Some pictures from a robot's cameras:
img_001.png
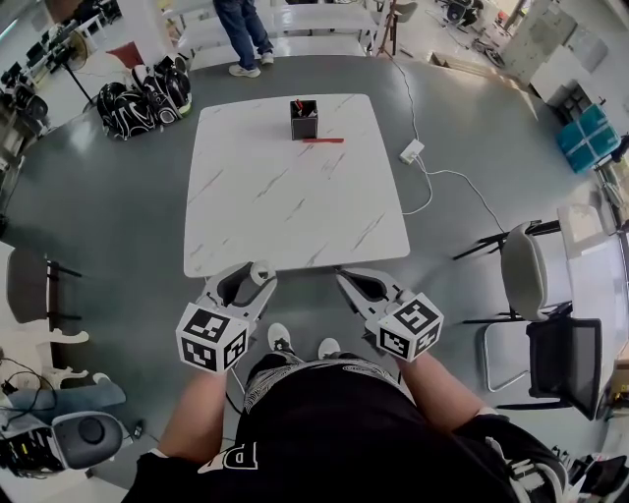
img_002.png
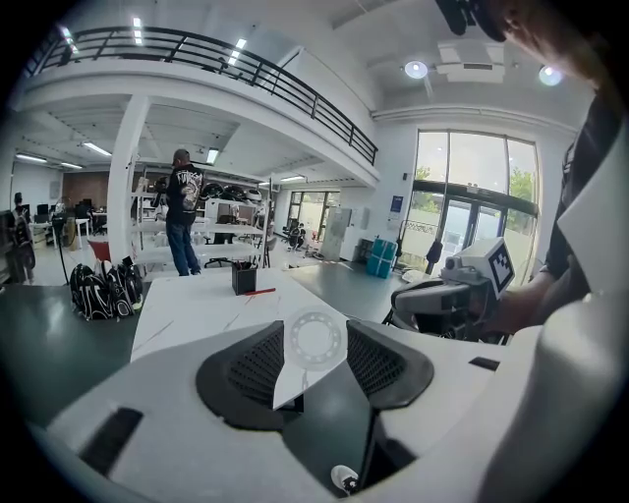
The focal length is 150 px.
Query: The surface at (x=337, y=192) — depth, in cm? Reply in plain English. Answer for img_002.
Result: I'd estimate 549.9 cm.
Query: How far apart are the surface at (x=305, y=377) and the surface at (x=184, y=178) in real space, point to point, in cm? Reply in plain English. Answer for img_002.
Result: That's roughly 189.6 cm.
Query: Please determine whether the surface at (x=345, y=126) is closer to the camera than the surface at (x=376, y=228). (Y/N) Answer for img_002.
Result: Y.
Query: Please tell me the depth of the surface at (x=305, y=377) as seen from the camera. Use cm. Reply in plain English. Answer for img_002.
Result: Looks like 29.2 cm.
